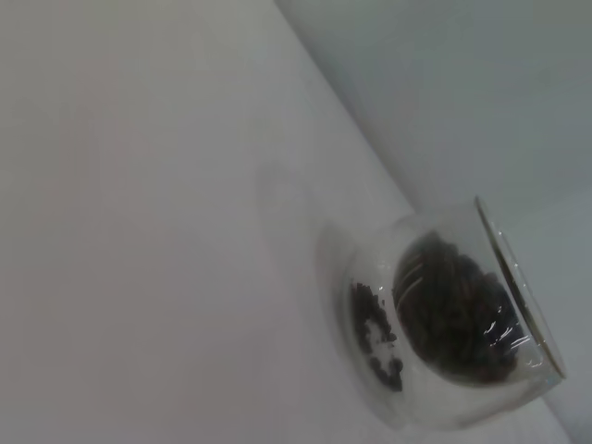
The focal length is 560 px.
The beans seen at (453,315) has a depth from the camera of 23.3 centimetres.
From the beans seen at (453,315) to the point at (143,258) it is 13.5 centimetres.
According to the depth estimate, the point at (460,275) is 23.4 centimetres from the camera.
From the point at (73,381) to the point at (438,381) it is 17.2 centimetres.
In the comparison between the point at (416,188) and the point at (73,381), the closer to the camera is the point at (73,381).
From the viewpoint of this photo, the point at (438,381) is 24.7 centimetres away.
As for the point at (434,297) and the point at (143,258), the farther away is the point at (434,297).
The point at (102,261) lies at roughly 14.2 centimetres from the camera.
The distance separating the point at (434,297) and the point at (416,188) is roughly 32.1 centimetres.
